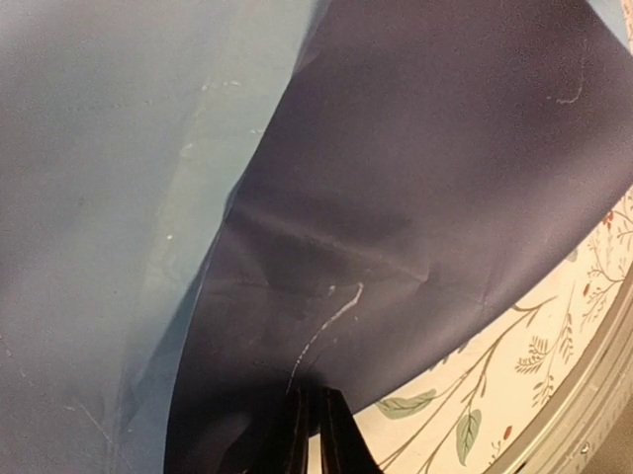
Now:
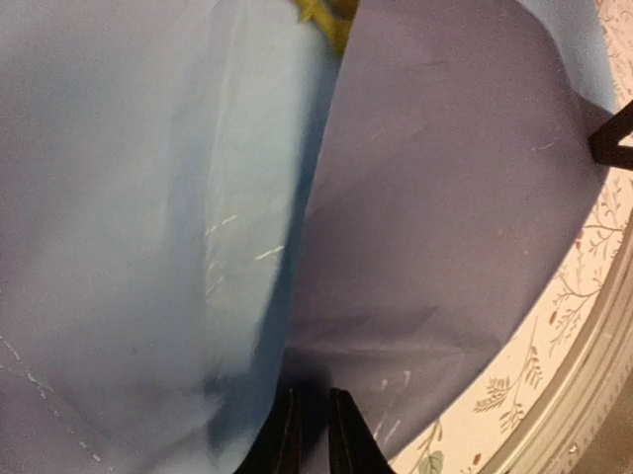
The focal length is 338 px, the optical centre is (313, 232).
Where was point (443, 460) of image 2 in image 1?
[480, 424]
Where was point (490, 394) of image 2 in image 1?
[530, 353]
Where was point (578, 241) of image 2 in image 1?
[609, 222]
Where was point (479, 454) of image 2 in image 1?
[510, 427]
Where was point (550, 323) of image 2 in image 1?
[583, 295]
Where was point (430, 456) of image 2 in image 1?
[470, 415]
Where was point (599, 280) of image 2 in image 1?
[623, 271]
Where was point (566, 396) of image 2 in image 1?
[587, 385]
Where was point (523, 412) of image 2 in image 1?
[553, 387]
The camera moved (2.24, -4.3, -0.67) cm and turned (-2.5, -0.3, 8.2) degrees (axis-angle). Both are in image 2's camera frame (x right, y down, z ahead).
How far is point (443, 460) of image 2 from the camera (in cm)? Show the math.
In image 1: (480, 424)
Lens distortion: too large to triangulate
Depth by eye ≈ 13.1 cm
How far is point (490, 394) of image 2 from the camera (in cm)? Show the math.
In image 1: (530, 353)
Lens distortion: too large to triangulate
Depth by eye ≈ 13.7 cm
